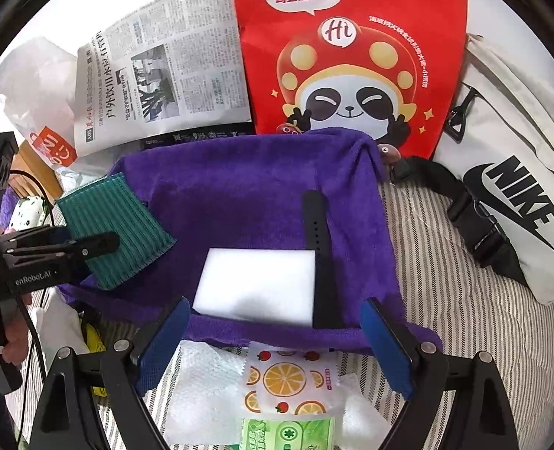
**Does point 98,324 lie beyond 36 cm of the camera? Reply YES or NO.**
NO

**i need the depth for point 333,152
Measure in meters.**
0.235 m

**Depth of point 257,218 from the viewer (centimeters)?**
22.0 cm

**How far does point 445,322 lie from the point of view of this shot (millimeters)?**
144 mm

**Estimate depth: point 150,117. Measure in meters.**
0.257 m

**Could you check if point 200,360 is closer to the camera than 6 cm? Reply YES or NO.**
NO

